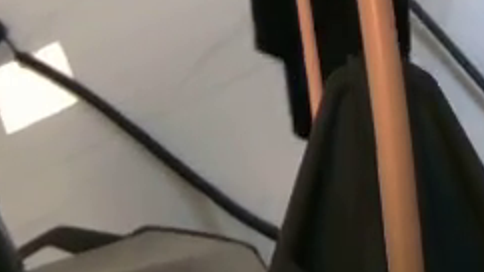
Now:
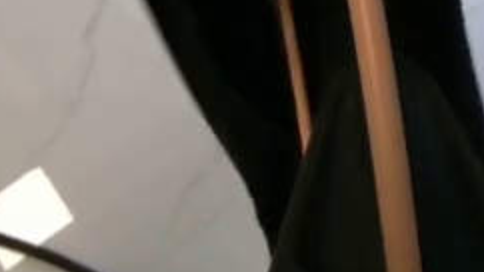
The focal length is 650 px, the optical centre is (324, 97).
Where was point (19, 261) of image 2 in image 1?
[45, 84]
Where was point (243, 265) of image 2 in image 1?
[241, 129]
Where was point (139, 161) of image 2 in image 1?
[168, 18]
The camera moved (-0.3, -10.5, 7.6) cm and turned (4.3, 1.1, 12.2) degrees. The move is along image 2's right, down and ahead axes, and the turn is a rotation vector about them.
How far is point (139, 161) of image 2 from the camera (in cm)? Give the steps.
In image 1: (168, 18)
Lens distortion: small
With the camera's turn undone = (168, 18) rotated by (-4.3, -1.1, -12.2) degrees = (147, 103)
Disparity in y = 103 − 161 = -58 px
Pixels from centre = 103 − 97 = 6 px
Depth = (focal length × move down − pixels from centre × move ahead) ÷ disparity = (650 × (-10.5) − 6 × 7.6) ÷ (-58) = (-6825 − 45.6) ÷ (-58) = -6870.6 ÷ (-58) = 118.5 cm
